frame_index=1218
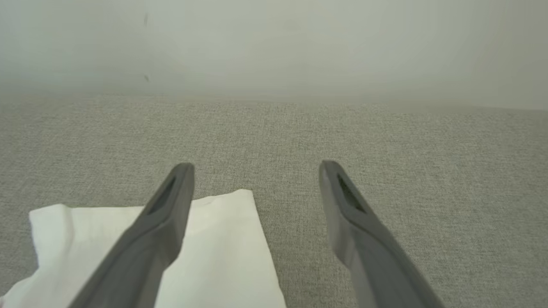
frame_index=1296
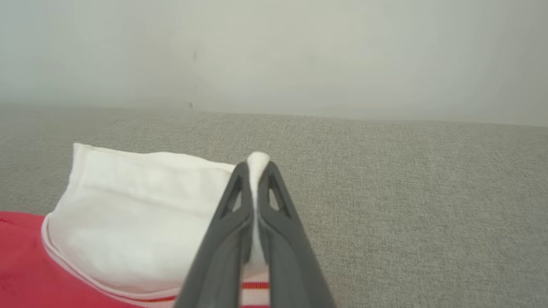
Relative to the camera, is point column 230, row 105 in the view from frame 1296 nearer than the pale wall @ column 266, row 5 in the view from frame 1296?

nope

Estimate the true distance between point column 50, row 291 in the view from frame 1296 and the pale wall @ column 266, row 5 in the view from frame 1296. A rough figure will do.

39 cm

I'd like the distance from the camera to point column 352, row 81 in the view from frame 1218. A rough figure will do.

42 cm

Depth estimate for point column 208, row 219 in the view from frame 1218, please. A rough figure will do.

19 cm

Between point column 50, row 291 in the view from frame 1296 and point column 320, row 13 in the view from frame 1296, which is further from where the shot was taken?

point column 320, row 13 in the view from frame 1296

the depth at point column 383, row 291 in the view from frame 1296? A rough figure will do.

18 cm

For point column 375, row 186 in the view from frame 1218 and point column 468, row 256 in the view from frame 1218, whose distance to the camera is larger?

point column 375, row 186 in the view from frame 1218

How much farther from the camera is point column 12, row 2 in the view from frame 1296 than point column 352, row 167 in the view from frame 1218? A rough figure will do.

25 cm

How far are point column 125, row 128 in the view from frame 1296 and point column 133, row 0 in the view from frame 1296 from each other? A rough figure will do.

22 cm

